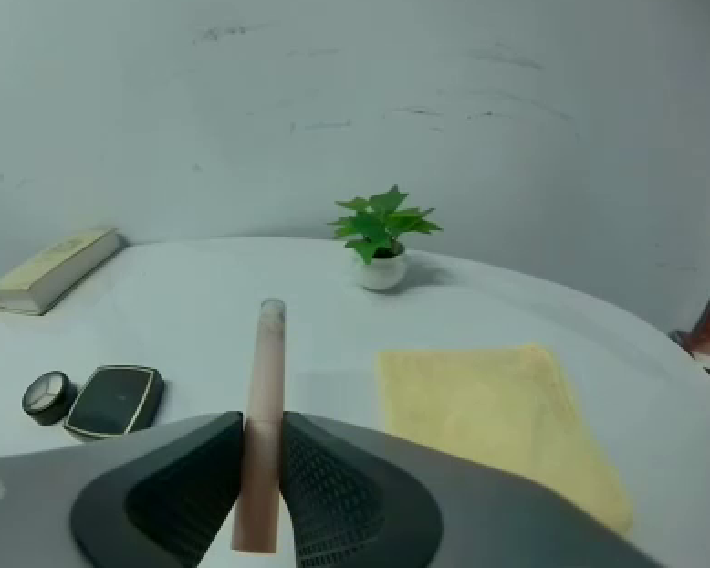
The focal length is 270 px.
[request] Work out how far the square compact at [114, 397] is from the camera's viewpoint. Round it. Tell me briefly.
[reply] Maybe 14 centimeters.
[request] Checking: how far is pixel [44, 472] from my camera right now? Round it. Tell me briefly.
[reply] Around 3 centimeters.
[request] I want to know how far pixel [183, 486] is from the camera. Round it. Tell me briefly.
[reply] 5 centimeters from the camera.
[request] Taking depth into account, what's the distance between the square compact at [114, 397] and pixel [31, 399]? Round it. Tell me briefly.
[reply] Roughly 9 centimeters in a straight line.
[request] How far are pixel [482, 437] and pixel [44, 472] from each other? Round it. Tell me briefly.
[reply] Approximately 20 centimeters.
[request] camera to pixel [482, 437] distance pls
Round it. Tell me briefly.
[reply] 16 centimeters.
